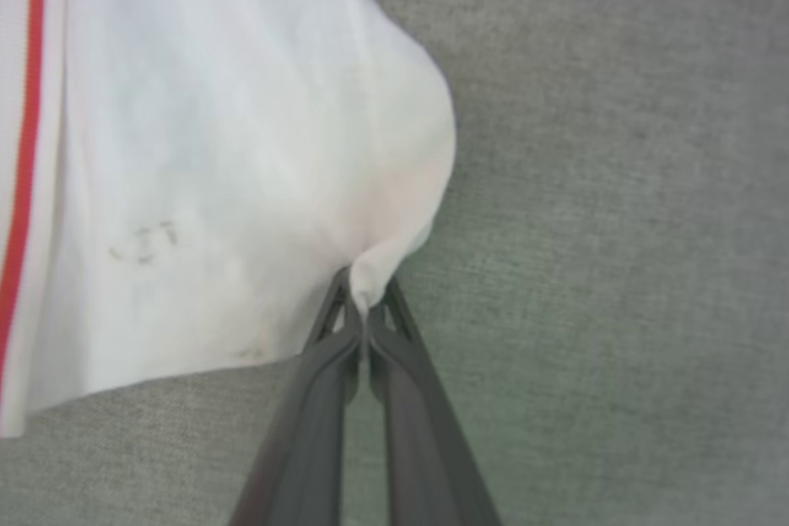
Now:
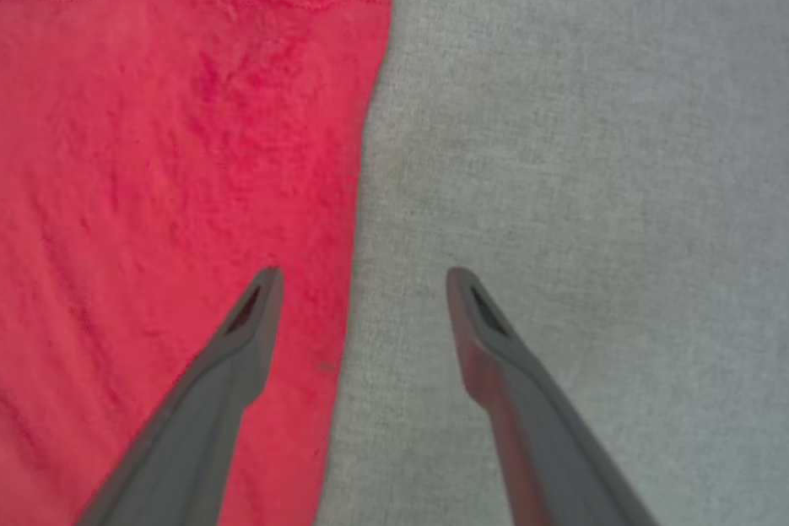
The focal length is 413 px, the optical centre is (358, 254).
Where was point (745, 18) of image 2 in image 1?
out of view
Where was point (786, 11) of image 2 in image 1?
out of view
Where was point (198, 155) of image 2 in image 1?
out of view
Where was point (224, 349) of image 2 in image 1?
on the gripper
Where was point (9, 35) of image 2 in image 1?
out of view
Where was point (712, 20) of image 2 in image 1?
out of view
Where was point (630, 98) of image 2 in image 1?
out of view
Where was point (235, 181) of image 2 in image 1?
out of view
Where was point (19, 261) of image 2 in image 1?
out of view
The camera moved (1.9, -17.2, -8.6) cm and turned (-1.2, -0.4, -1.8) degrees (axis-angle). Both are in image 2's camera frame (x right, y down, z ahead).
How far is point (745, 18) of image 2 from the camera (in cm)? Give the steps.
Match in image 1: out of view, so can't triangulate
Depth by eye ~ 17.9 cm
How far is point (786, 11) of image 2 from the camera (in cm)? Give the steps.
Match in image 1: out of view, so can't triangulate
Depth by eye ~ 18.2 cm
